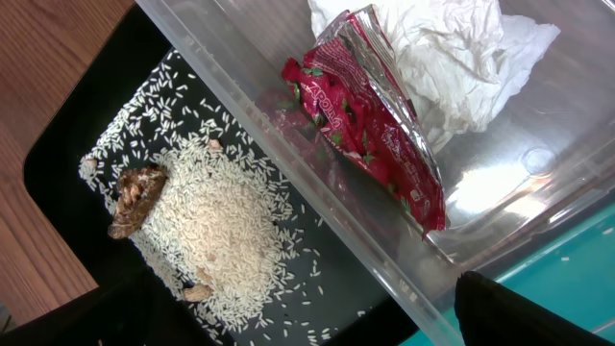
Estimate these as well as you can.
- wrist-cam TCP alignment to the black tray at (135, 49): Left by 5.0 inches, up by 2.1 inches.
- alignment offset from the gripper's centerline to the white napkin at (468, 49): Right by 3.3 inches, up by 2.3 inches.
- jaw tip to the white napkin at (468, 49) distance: 5.8 inches.
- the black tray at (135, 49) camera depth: 9.0 inches.
